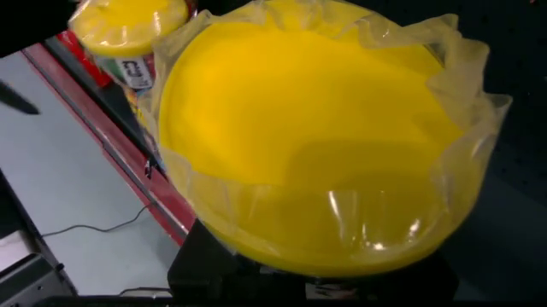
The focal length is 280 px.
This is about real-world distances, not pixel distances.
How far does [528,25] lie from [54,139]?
1779 mm

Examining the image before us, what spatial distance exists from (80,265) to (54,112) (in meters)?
0.851

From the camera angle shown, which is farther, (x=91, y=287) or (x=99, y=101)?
(x=91, y=287)

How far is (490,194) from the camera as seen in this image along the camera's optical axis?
1.122ft

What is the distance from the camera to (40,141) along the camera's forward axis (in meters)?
1.424

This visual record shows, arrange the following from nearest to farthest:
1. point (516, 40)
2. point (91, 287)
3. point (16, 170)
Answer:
point (516, 40)
point (91, 287)
point (16, 170)

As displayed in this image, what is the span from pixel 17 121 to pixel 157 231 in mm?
1022

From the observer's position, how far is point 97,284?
1127 millimetres

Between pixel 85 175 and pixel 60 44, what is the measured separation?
3.428 ft

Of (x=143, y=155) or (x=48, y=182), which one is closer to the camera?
(x=143, y=155)

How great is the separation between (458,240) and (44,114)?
1.884 m

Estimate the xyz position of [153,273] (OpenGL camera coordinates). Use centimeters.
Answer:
(-47.5, -47.7, -114.0)

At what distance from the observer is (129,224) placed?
1229 mm

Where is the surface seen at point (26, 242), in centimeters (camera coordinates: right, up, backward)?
(-37.5, -13.4, -43.5)

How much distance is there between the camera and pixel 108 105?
413 millimetres

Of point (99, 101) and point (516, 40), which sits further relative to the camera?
point (99, 101)

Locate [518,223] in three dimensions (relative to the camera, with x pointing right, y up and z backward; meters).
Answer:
(0.283, -0.077, -0.322)

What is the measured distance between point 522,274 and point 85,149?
5.329 ft

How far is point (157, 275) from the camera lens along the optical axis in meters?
1.136

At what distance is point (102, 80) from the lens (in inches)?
16.83

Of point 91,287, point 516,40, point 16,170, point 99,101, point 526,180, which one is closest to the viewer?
point 516,40

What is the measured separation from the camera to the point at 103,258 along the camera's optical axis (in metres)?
1.168

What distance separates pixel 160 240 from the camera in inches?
47.03
